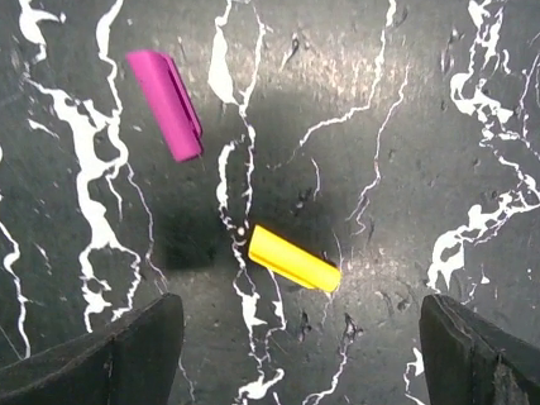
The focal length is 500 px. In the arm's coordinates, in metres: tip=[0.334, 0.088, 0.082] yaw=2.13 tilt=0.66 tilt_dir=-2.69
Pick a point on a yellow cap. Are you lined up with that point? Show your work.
Yellow cap: pixel (278, 255)
Spot straight below the gripper: (291, 254)
Gap right in the image ≈ -0.005 m
Gap up in the image ≈ 0.000 m
Image right, in the arm's axes = (cos(yaw), sin(yaw)) = (cos(2.13), sin(2.13)) = (-0.531, 0.848)
Image up, in the arm's axes = (-sin(yaw), cos(yaw)) = (-0.848, -0.531)
Move = gap right × image right + gap up × image up = -0.005 × (-0.531, 0.848) + 0.000 × (-0.848, -0.531) = (0.003, -0.004) m
Goal = tip + move = (0.334, 0.088) + (0.003, -0.004) = (0.337, 0.084) m
Length of the move = √(0.003² + (-0.004)²) = 0.005 m
Lined up (within 0.02 m)? 0.005 < 0.02, so yes
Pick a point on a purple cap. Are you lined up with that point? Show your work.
Purple cap: pixel (154, 67)
Spot straight below the gripper: (291, 254)
Gap right in the image ≈ -0.050 m
Gap up in the image ≈ 0.073 m
Image right, in the arm's axes = (cos(yaw), sin(yaw)) = (cos(2.13), sin(2.13)) = (-0.531, 0.848)
Image up, in the arm's axes = (-sin(yaw), cos(yaw)) = (-0.848, -0.531)
Move = gap right × image right + gap up × image up = -0.050 × (-0.531, 0.848) + 0.073 × (-0.848, -0.531) = (-0.035, -0.081) m
Goal = tip + move = (0.334, 0.088) + (-0.035, -0.081) = (0.299, 0.007) m
Length of the move = √((-0.035)² + (-0.081)²) = 0.088 m
Lined up (within 0.02 m)? 0.088 ≥ 0.02, so no
